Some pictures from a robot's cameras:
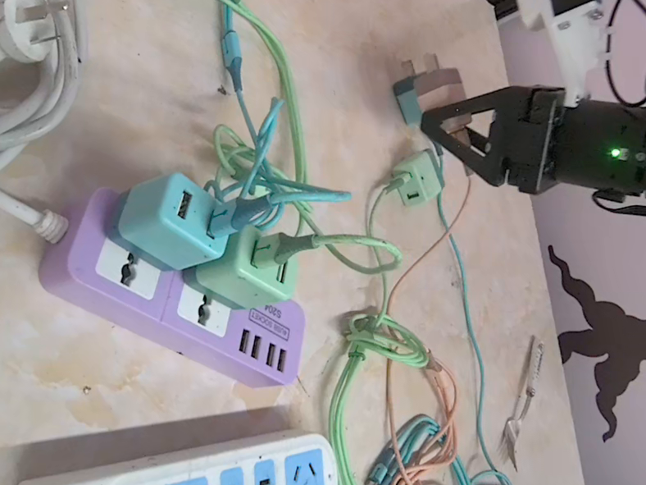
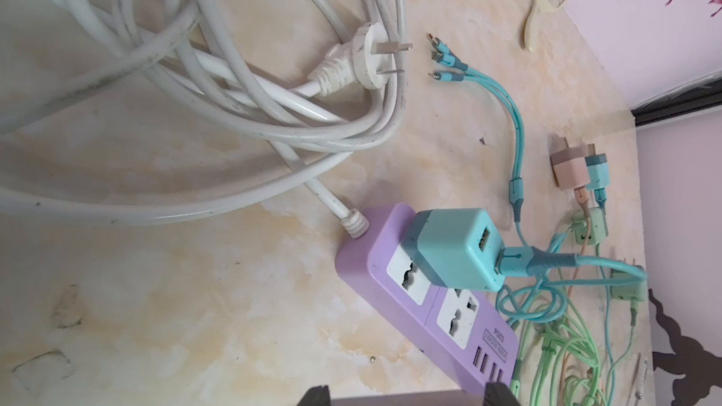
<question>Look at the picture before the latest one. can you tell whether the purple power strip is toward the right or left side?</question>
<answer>left</answer>
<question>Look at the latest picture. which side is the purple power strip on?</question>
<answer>right</answer>
